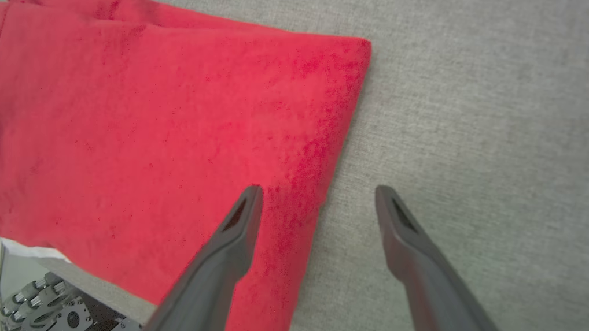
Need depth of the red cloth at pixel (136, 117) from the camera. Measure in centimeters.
About 14.8 centimeters.
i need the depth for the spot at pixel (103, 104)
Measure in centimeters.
I'd say 15.1 centimeters.
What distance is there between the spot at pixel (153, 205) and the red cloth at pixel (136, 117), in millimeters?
Looks like 45 millimeters.
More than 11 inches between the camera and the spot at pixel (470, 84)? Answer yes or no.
No.
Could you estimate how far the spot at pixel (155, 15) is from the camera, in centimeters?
I'd say 17.0 centimeters.
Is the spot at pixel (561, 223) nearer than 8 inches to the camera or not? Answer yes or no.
Yes.
